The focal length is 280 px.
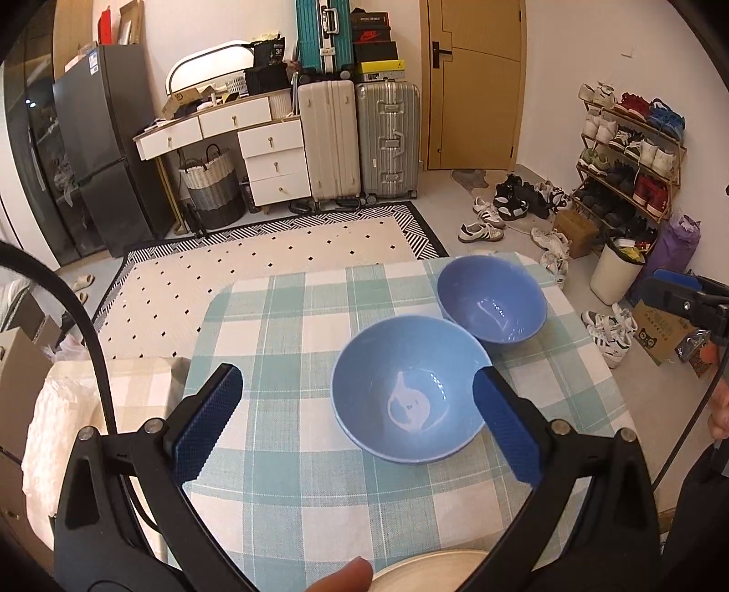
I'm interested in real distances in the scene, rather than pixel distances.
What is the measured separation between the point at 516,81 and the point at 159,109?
10.142 feet

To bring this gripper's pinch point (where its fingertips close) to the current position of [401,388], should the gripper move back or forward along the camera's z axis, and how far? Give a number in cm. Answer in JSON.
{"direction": "forward", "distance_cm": 22.0}

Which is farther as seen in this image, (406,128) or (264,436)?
(406,128)

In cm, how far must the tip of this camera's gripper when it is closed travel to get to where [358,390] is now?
23.0

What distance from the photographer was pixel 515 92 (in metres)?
1.874

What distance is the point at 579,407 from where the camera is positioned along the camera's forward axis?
31.5 centimetres

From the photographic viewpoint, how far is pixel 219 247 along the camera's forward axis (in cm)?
166.3

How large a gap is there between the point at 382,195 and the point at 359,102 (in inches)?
26.16

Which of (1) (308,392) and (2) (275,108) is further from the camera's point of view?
(2) (275,108)

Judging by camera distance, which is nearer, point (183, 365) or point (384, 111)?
point (183, 365)

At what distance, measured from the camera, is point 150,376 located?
0.511 meters

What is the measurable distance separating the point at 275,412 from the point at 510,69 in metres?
2.975

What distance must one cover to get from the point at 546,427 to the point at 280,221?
1916 millimetres

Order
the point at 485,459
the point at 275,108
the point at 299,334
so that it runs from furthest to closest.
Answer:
the point at 275,108 → the point at 299,334 → the point at 485,459

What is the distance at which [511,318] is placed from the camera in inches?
16.45

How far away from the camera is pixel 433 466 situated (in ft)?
0.969

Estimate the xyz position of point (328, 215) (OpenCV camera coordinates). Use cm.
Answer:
(-20.0, -47.4, 182.9)

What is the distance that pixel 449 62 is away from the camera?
167.3 cm

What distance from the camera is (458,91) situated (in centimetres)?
187.7

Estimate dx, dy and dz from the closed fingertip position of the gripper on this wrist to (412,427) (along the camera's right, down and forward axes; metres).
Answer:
(0.066, 0.137, 0.175)

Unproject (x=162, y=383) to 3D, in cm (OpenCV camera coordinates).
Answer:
(-44.6, 22.2, 49.8)

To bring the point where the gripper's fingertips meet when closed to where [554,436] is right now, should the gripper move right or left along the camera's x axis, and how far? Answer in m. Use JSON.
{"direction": "right", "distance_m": 0.059}

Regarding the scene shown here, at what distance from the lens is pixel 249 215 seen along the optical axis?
1.935m

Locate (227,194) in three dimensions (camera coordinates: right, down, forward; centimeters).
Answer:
(-91.7, -64.3, 174.7)

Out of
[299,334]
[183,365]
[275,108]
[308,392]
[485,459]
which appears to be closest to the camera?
[485,459]

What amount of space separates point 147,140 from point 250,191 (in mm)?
855

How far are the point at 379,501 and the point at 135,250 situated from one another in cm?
234.6
